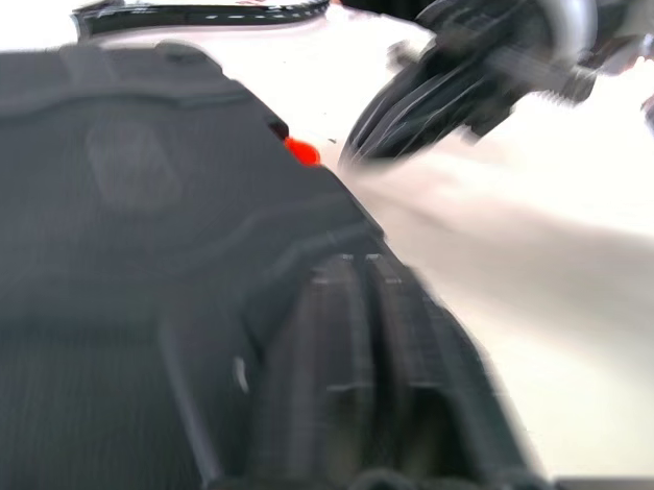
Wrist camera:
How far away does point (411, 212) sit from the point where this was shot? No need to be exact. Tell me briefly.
The distance between the lens and point (411, 212) is 0.20 m.

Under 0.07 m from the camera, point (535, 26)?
Nope

